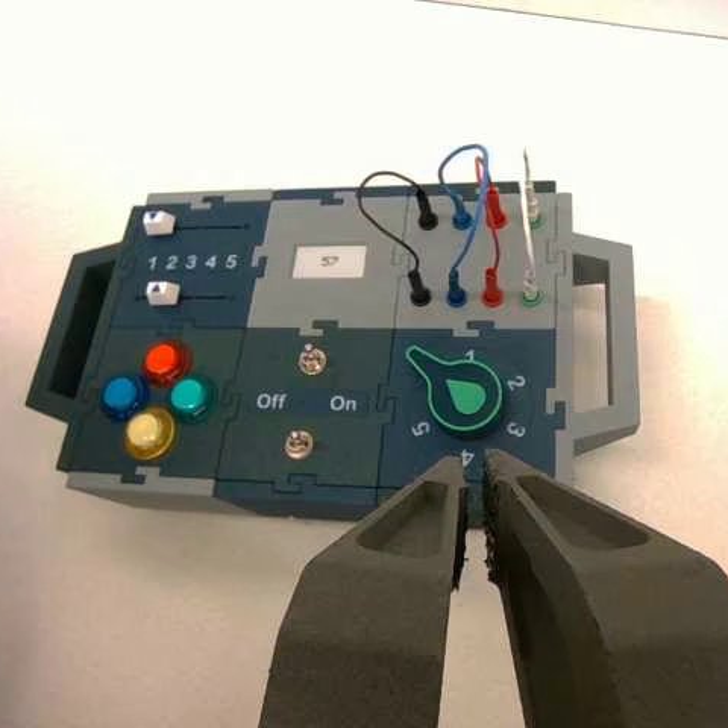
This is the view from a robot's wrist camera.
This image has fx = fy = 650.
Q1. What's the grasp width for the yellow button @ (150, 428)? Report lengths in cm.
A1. 3.0 cm

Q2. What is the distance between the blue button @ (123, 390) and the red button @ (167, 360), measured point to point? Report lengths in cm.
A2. 3.4 cm

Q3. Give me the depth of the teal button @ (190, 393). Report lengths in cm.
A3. 40.0 cm

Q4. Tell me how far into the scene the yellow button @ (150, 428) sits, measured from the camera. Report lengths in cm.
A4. 39.6 cm

